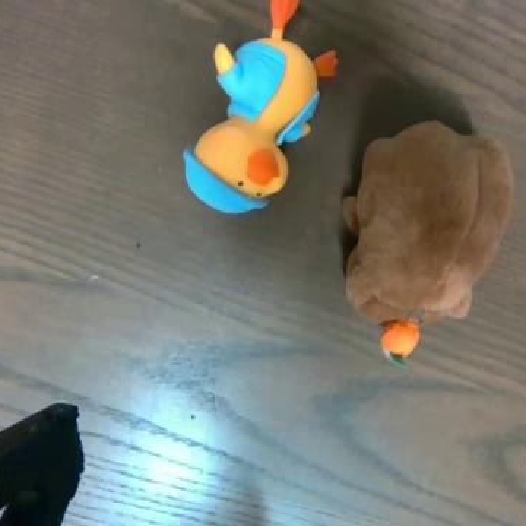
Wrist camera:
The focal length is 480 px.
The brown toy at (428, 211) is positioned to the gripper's right.
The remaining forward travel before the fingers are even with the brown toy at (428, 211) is 14.2 cm.
